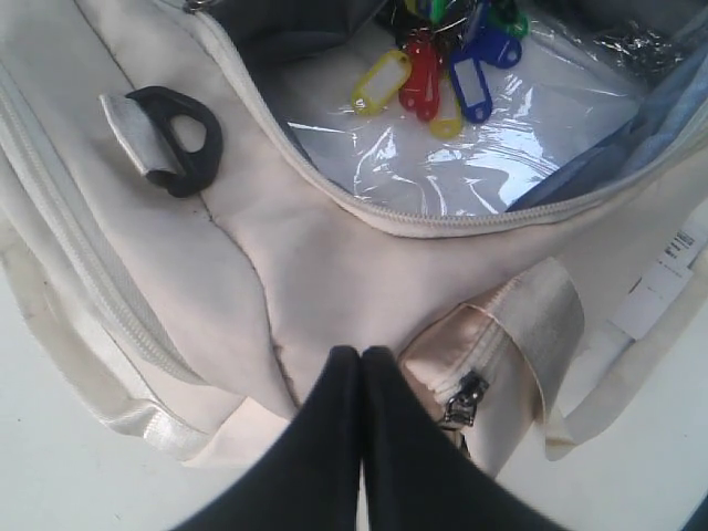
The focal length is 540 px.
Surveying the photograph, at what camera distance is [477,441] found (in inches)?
7.26

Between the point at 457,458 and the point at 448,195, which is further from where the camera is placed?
the point at 448,195

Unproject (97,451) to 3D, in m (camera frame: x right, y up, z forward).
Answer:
(-0.139, -0.115, 0.301)

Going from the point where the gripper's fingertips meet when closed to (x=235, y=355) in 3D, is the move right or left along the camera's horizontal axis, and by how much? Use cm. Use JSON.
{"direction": "left", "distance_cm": 3.8}

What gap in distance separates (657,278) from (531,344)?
216 millimetres

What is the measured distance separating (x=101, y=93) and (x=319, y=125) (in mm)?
151

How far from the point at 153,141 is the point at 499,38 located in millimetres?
262

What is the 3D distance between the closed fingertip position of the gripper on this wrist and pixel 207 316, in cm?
6.7

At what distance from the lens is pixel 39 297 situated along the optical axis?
305 mm

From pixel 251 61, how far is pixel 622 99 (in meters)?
0.236

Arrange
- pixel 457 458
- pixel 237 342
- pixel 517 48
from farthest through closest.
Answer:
1. pixel 517 48
2. pixel 237 342
3. pixel 457 458

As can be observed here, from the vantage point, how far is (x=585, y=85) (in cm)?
35.8

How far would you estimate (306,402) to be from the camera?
0.091m

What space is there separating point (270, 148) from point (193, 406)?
0.456 feet

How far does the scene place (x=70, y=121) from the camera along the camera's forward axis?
203 mm

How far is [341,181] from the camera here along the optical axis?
1.072 ft

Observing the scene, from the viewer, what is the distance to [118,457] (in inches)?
11.80

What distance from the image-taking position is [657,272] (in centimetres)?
36.0

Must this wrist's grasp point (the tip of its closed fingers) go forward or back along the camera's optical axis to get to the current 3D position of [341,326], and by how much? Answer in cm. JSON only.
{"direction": "forward", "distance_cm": 5.5}

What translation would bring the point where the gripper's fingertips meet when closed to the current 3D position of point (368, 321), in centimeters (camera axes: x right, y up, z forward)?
(0.4, 0.6, 5.7)

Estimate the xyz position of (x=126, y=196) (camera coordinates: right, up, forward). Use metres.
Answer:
(-0.078, 0.015, 0.190)

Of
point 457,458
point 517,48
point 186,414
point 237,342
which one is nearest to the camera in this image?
point 457,458

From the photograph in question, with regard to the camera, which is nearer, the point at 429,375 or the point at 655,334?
the point at 429,375

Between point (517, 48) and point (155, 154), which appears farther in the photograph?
point (517, 48)

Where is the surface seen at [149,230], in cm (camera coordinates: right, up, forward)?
(-6.8, 0.3, 18.3)

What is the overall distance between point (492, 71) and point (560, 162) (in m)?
0.079

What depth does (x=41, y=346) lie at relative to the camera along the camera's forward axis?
0.994ft
